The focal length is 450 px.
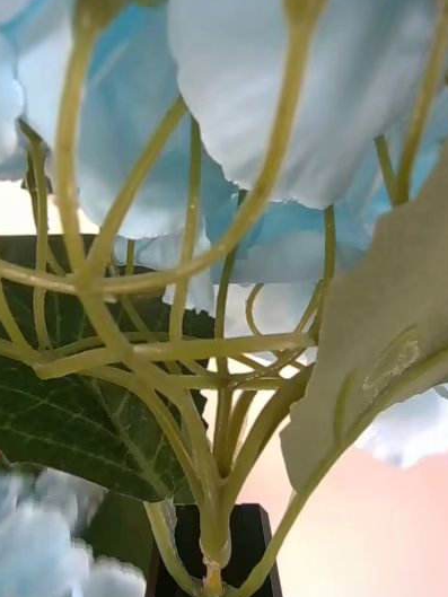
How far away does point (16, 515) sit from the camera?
0.529ft

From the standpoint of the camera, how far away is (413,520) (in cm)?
27.0

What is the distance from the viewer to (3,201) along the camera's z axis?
204 mm

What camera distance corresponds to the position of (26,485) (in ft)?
0.689

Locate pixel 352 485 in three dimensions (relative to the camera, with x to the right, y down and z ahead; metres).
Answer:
(0.074, 0.109, 0.260)

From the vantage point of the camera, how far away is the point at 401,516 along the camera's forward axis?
268mm

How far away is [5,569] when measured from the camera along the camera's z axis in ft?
0.508

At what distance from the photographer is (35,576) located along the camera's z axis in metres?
0.156

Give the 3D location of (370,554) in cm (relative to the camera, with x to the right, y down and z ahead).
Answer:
(8.9, 15.6, 27.3)

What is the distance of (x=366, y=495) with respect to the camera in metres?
0.262

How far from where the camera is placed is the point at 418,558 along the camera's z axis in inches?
10.90

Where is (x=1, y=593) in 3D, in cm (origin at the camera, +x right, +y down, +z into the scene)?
(-7.8, 10.4, 15.2)
